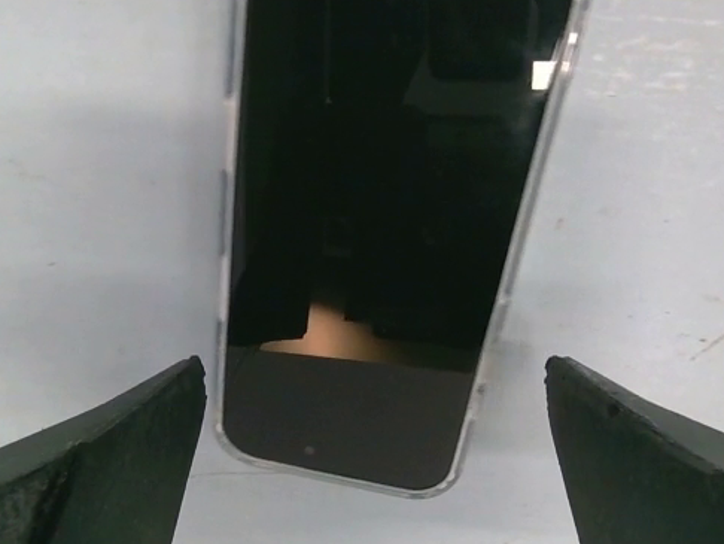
farther item, the point at column 644, row 270 vs the point at column 133, row 382:
the point at column 133, row 382
the point at column 283, row 254 distance from lens:
151 mm
closest between the point at column 273, row 212 and the point at column 653, row 415:
the point at column 653, row 415
the point at column 228, row 418 depth from viewpoint:
173 mm
depth at the point at column 455, row 391:
160 mm
